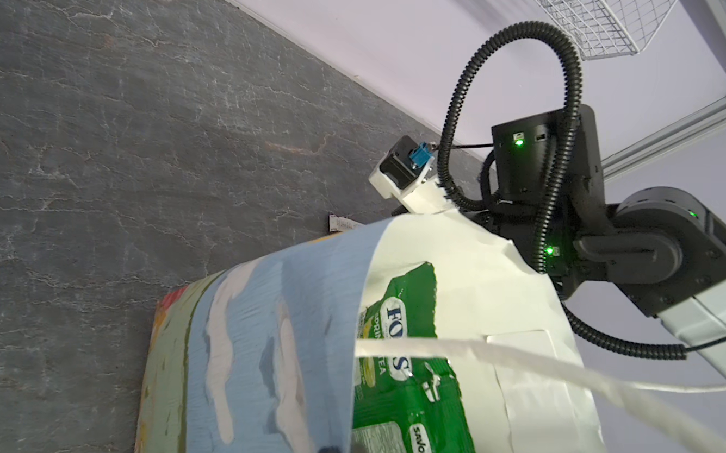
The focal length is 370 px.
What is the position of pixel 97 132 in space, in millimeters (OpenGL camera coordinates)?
(-251, 82, -335)

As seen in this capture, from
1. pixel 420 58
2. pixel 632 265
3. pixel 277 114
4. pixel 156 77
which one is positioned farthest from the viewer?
pixel 420 58

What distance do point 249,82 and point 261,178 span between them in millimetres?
133

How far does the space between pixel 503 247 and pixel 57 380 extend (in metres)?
0.319

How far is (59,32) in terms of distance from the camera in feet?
1.148

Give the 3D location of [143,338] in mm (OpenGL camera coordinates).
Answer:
(-187, -89, -291)

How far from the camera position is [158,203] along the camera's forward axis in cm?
34.5

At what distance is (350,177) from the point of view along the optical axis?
0.535 meters

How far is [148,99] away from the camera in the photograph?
382mm

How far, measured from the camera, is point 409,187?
13.46 inches

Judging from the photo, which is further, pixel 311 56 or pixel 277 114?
pixel 311 56

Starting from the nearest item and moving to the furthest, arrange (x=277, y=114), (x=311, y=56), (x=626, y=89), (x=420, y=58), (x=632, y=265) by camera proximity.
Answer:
(x=632, y=265)
(x=277, y=114)
(x=311, y=56)
(x=420, y=58)
(x=626, y=89)

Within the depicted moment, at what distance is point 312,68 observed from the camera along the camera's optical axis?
57.5 cm

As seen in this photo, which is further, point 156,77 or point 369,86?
point 369,86

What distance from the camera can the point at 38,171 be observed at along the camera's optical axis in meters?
0.293

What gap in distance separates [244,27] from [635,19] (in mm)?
571

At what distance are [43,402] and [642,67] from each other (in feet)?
3.002

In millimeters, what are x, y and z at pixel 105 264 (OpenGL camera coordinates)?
(-221, -30, -296)

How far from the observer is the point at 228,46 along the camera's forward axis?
484 millimetres

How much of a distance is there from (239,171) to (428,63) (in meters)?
0.390

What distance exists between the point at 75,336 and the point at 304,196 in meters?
0.276

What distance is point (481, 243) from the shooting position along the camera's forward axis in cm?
19.9

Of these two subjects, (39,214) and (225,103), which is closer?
(39,214)
